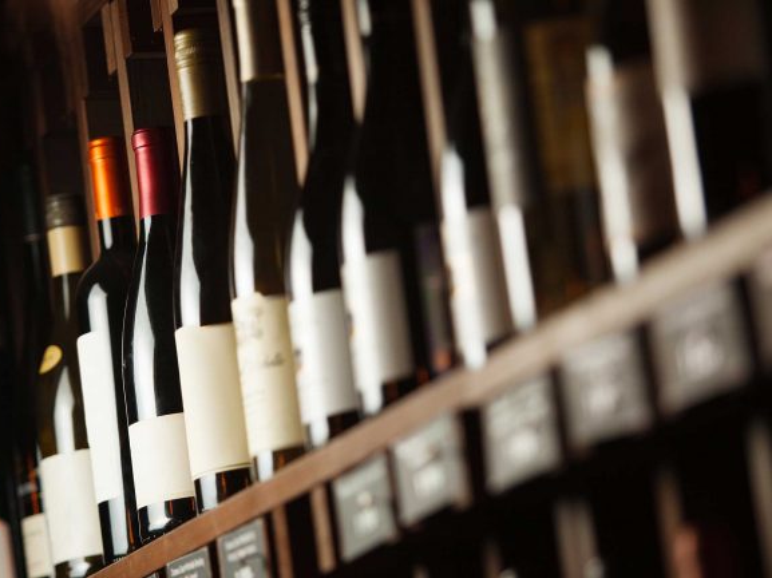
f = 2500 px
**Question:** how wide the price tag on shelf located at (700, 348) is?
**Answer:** 0.2 feet

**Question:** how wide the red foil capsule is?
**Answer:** 0.1 feet

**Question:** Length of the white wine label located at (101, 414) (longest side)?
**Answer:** I'd put the white wine label located at (101, 414) at 0.4 feet.

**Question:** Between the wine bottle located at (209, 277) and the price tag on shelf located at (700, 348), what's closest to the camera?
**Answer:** Looks like the price tag on shelf.

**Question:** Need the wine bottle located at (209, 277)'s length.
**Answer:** Maybe 1.1 feet.

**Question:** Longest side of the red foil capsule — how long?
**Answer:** Roughly 0.2 feet.

